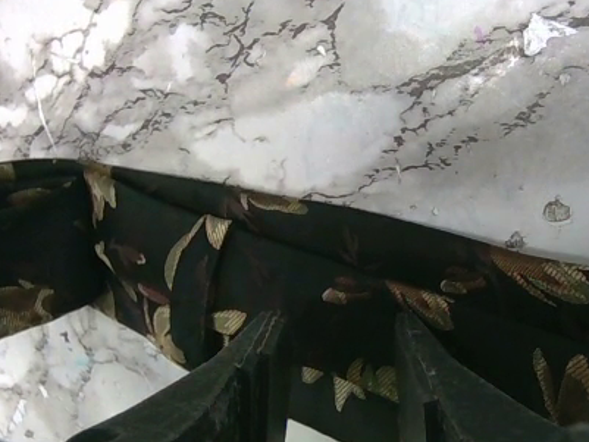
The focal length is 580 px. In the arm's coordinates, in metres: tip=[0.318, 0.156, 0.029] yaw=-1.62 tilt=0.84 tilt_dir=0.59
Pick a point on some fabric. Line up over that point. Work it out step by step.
Fabric: at (0, 248)
Going straight down, the gripper lands at: (350, 322)
Error right in the picture ≈ -0.120 m
Error up in the picture ≈ 0.012 m
Picture right, in the arm's axes = (cos(yaw), sin(yaw)) = (cos(-1.62), sin(-1.62)) = (-0.049, -0.999)
Picture up, in the arm's axes = (-sin(yaw), cos(yaw)) = (0.999, -0.049)
Move = error right × picture right + error up × picture up = -0.120 × (-0.049, -0.999) + 0.012 × (0.999, -0.049) = (0.018, 0.119) m
Goal = tip + move = (0.318, 0.156) + (0.018, 0.119) = (0.336, 0.275) m
Distance to move = √(0.018² + 0.119²) = 0.120 m
Lined up to begin with (within 0.02 m)? 0.120 ≥ 0.02, so no
